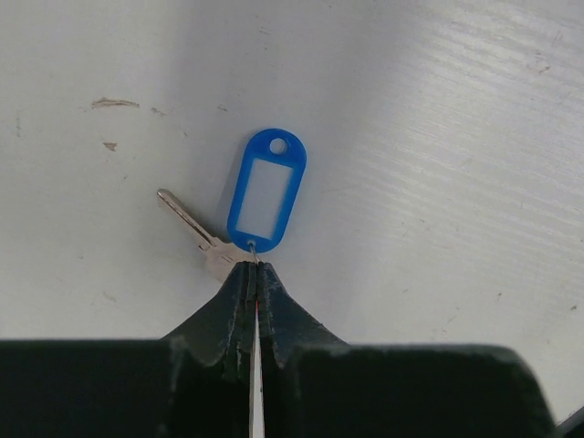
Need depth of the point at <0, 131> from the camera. roughly 14.3 cm
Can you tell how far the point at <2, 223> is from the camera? roughly 16.7 cm
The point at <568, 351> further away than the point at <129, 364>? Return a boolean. true
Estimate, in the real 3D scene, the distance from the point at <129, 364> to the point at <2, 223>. roughly 17.9 cm
